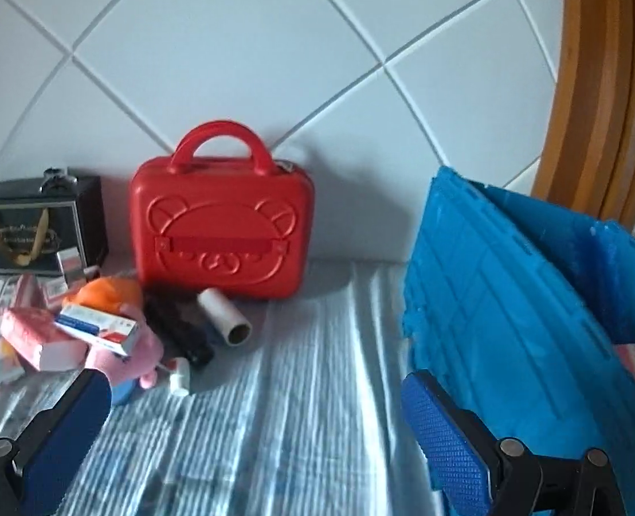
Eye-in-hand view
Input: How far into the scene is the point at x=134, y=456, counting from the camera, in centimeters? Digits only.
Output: 32.2
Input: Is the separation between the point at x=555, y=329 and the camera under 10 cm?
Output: No
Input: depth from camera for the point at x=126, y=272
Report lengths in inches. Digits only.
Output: 24.4
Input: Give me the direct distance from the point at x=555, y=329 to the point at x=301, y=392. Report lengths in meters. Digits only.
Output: 0.351
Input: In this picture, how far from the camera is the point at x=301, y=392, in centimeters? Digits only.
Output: 46.2
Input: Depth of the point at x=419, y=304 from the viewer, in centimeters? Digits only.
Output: 44.9
